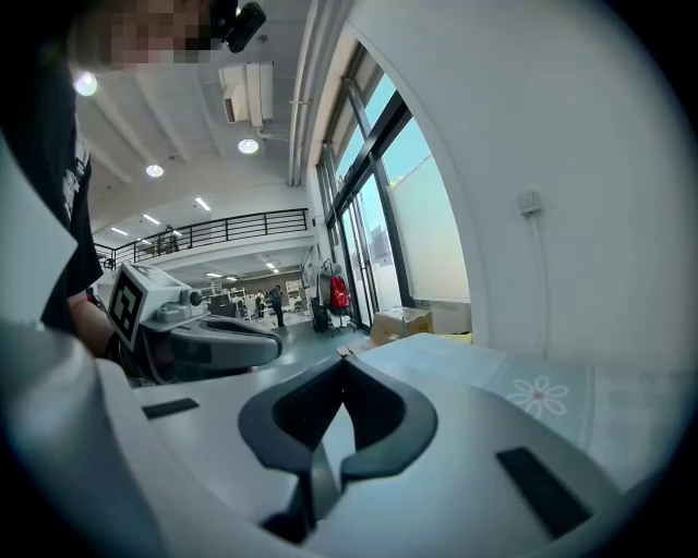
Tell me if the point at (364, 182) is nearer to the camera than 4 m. Yes
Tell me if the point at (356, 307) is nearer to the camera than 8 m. Yes
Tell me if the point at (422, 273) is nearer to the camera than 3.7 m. Yes
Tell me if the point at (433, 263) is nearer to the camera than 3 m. Yes
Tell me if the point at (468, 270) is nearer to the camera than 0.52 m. No
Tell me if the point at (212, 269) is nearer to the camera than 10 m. Yes
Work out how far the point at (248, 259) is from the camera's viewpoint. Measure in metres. 4.59
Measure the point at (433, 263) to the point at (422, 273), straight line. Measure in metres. 0.18
